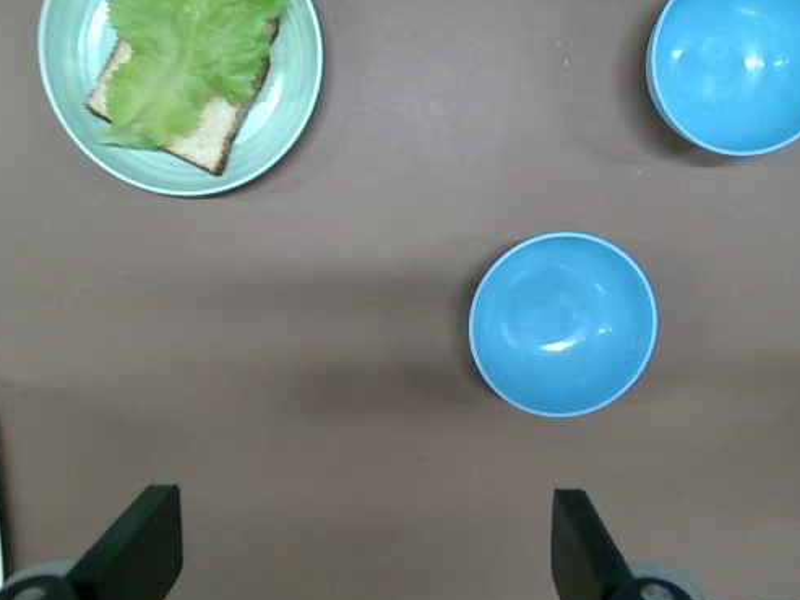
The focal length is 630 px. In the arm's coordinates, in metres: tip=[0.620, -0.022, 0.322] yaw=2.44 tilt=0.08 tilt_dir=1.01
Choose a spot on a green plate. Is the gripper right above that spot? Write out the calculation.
Green plate: at (77, 38)
Where the gripper would land: (391, 275)
Offset right in the image ≈ -0.224 m
Offset up in the image ≈ 0.183 m
Image right, in the arm's axes = (cos(yaw), sin(yaw)) = (cos(2.44), sin(2.44)) = (-0.764, 0.645)
Image up, in the arm's axes = (-sin(yaw), cos(yaw)) = (-0.645, -0.764)
Move = offset right × image right + offset up × image up = -0.224 × (-0.764, 0.645) + 0.183 × (-0.645, -0.764) = (0.053, -0.284) m
New position = tip + move = (0.620, -0.022) + (0.053, -0.284) = (0.673, -0.306) m
Distance to move = √(0.053² + (-0.284)²) = 0.289 m
Lined up (within 0.02 m)? 0.289 ≥ 0.02, so no
